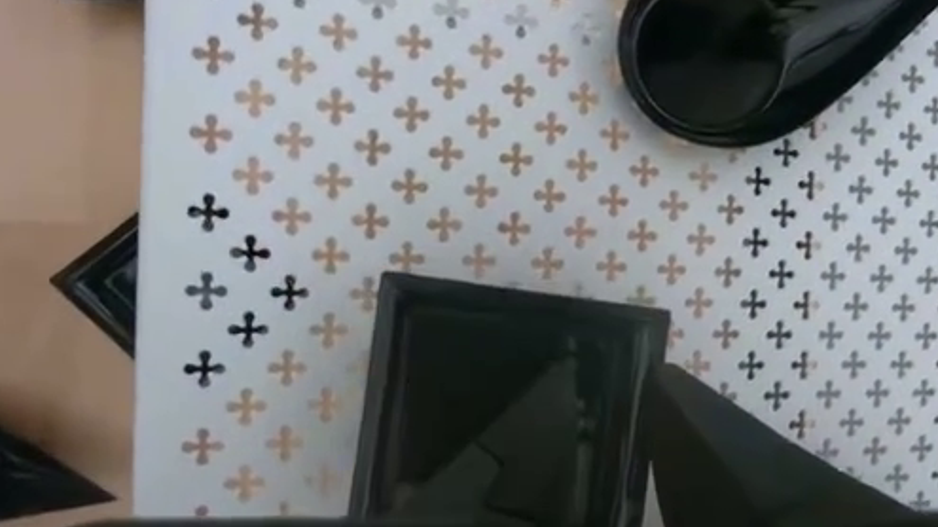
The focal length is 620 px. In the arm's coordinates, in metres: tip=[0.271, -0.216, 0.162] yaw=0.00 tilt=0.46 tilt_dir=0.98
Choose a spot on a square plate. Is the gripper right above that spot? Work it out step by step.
Square plate: at (470, 338)
Spot straight below the gripper: (588, 376)
Error right in the picture ≈ -0.023 m
Error up in the picture ≈ 0.008 m
Picture right, in the arm's axes = (cos(yaw), sin(yaw)) = (cos(0.00), sin(0.00)) = (1.000, 0.000)
Picture up, in the arm's axes = (-sin(yaw), cos(yaw)) = (0.000, 1.000)
Move = error right * picture right + error up * picture up = -0.023 * (1.000, 0.000) + 0.008 * (0.000, 1.000) = (-0.023, 0.008) m
Goal = tip + move = (0.271, -0.216) + (-0.023, 0.008) = (0.248, -0.208) m
Distance to move = sqrt((-0.023)^2 + 0.008^2) = 0.024 m
Lined up (within 0.02 m)? 0.024 >= 0.02, so no
